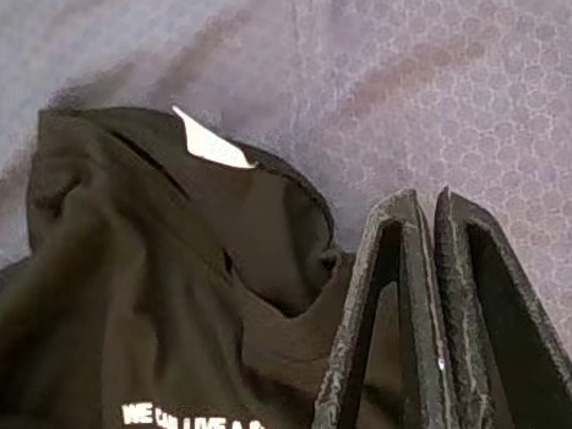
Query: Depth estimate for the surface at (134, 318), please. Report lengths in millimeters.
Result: Approximately 308 mm.
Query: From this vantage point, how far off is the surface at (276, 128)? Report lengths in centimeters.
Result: 32.1 cm from the camera.
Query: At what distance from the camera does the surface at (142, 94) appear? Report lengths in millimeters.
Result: It's roughly 345 mm from the lens.
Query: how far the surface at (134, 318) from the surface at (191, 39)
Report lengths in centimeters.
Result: 11.7 cm or so.
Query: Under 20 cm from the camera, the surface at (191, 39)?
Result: no
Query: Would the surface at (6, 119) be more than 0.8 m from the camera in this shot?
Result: no
